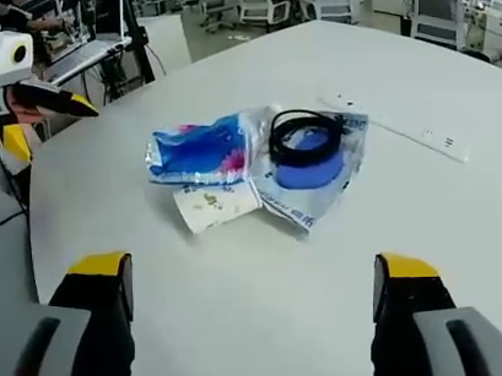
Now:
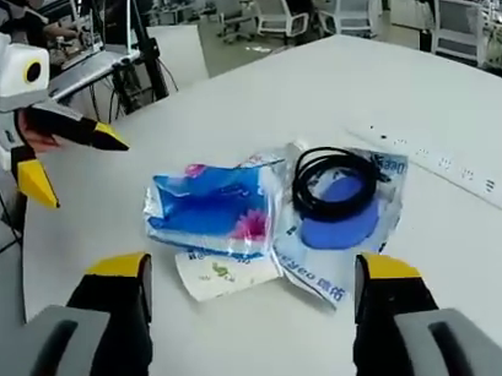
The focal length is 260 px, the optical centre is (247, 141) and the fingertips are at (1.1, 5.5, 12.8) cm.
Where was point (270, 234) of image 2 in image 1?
[249, 166]
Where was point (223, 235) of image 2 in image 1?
[212, 171]
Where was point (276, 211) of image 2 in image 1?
[253, 149]
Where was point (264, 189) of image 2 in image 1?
[242, 129]
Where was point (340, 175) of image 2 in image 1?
[310, 133]
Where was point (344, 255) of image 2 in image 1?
[314, 194]
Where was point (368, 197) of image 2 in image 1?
[334, 148]
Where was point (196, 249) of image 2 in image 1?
[191, 184]
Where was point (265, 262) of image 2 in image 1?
[246, 189]
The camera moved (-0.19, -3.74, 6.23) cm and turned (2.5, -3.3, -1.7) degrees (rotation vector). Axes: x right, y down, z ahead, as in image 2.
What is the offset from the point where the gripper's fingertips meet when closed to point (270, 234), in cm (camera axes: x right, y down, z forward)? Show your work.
Match in image 1: (249, 166)
Lens distortion: too large to triangulate
Estimated depth ≈ 19.6 cm
Right of the camera ≈ 1.9 cm
Down from the camera ≈ 7.4 cm
From the fingertips = (right, down, depth) − fingertips = (1.9, 7.4, 19.6) − (1.1, 5.5, 12.8) = (0.8, 1.9, 6.8) cm
Would closing now pinch that exact spot? no
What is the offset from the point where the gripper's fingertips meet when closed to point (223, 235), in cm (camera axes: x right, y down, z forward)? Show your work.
Match in image 1: (212, 171)
Lens distortion: too large to triangulate
Estimated depth ≈ 20.8 cm
Right of the camera ≈ -2.0 cm
Down from the camera ≈ 8.0 cm
From the fingertips = (right, down, depth) − fingertips = (-2.0, 8.0, 20.8) − (1.1, 5.5, 12.8) = (-3.1, 2.5, 8.0) cm
Would closing now pinch that exact spot? no
